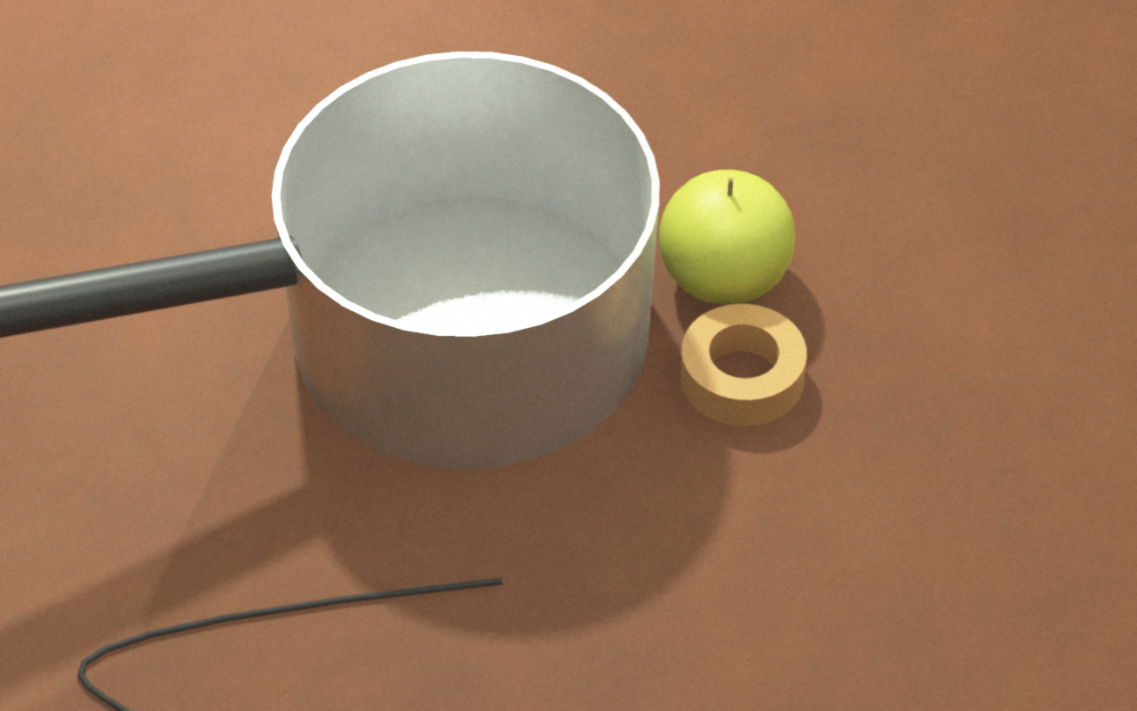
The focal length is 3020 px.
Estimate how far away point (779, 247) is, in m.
1.379
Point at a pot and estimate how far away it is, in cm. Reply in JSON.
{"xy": [440, 245], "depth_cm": 143.0}
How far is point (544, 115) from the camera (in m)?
1.399
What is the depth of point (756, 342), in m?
1.387
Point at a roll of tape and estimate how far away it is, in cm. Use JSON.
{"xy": [739, 393], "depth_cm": 135.3}
